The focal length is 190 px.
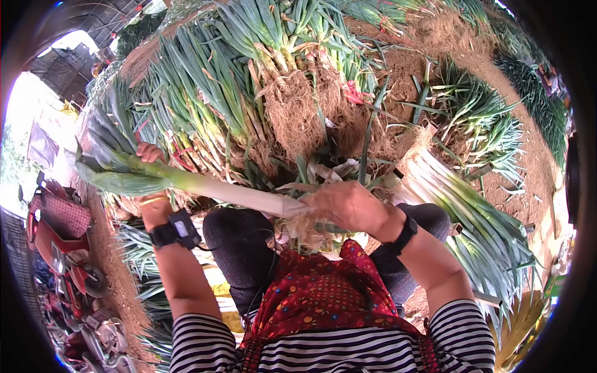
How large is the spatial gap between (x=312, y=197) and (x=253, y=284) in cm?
29.6

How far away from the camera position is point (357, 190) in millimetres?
269

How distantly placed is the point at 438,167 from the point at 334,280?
1.952 ft

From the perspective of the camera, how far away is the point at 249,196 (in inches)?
11.25

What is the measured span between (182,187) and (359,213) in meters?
0.270

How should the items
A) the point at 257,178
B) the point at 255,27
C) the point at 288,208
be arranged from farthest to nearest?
the point at 257,178, the point at 255,27, the point at 288,208

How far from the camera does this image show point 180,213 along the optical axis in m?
0.275

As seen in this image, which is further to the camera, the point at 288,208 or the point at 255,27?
the point at 255,27

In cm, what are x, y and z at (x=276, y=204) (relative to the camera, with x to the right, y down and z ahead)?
(-2.1, 3.5, 28.7)

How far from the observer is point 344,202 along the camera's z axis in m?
0.257

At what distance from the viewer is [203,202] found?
897mm

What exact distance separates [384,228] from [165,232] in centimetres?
35.6

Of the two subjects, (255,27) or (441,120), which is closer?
(255,27)

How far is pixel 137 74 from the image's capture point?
74.22 inches

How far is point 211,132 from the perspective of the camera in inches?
30.53

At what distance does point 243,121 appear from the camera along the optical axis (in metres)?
0.767

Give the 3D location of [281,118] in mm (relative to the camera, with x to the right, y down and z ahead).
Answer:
(-30, -213, 618)

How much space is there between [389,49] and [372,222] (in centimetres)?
150.8

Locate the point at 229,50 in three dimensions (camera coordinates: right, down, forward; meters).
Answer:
(-0.289, -0.616, 0.707)

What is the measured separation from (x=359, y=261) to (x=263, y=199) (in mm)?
345

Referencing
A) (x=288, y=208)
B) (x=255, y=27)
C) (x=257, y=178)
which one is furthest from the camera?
(x=257, y=178)

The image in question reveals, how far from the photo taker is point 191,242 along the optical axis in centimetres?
27.3
